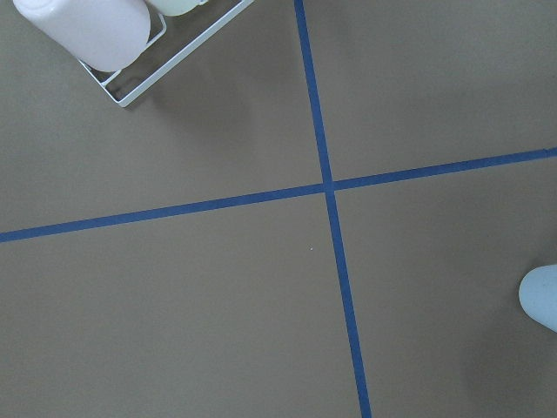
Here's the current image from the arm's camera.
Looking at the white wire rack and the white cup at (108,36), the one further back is the white wire rack.
